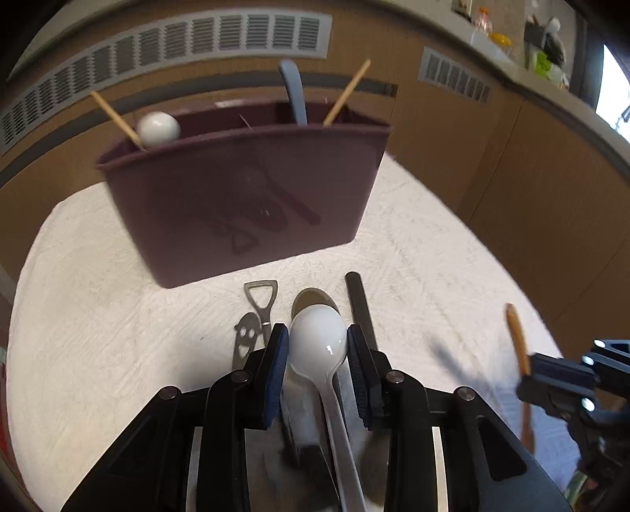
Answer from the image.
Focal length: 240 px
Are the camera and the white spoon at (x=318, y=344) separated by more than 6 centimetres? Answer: Yes.
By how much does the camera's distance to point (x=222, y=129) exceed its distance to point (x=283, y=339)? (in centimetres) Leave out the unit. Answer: 4.5
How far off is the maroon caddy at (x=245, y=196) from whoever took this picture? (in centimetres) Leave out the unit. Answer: 13.2
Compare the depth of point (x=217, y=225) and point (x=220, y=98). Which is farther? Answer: point (x=220, y=98)
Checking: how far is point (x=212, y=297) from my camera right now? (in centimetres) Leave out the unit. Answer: 15.9
